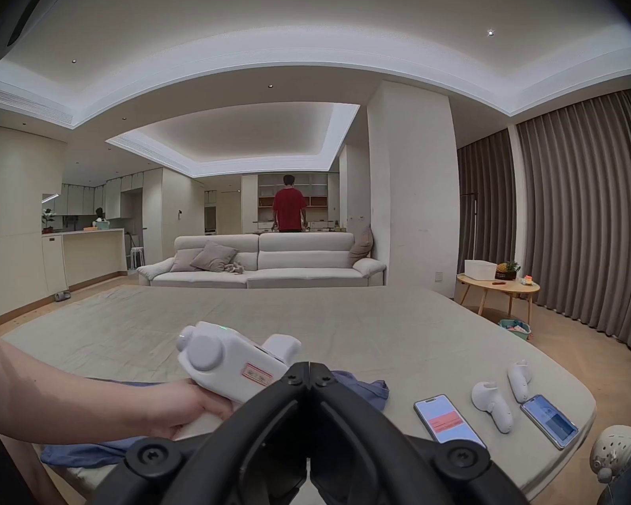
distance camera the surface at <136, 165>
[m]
3.56 m

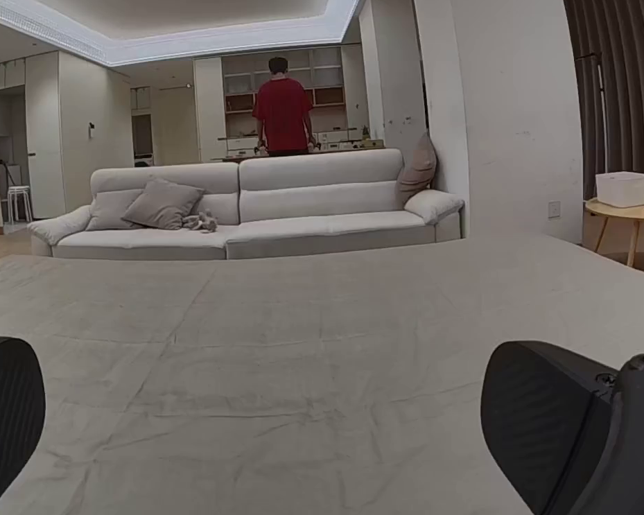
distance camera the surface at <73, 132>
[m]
4.37 m

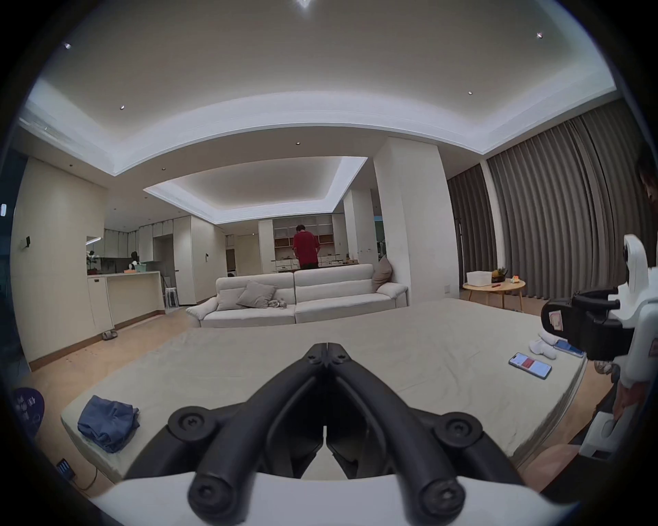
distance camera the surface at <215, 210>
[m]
4.88 m

